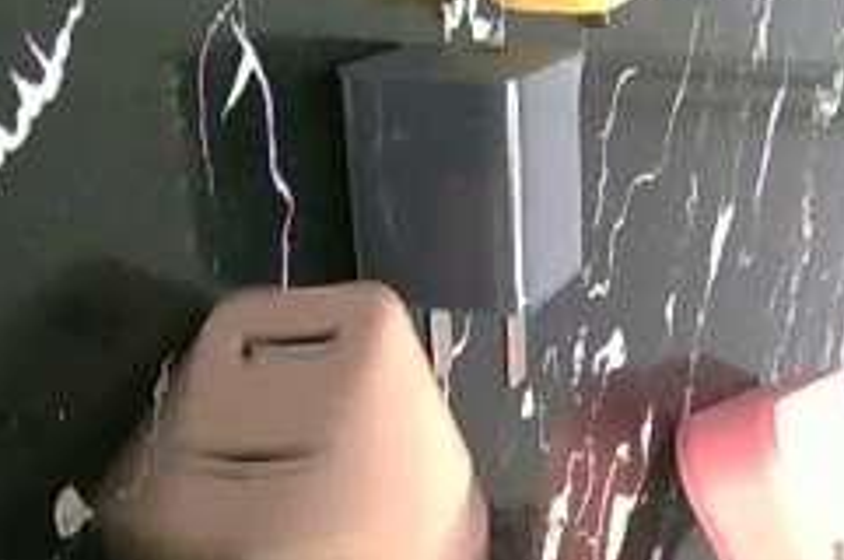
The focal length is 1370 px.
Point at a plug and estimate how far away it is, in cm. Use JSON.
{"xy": [460, 134], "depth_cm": 18.1}
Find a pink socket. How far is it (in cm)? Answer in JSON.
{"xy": [772, 460], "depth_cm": 37.9}
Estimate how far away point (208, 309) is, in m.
0.17
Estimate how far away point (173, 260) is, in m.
0.16
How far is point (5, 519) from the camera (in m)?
0.14
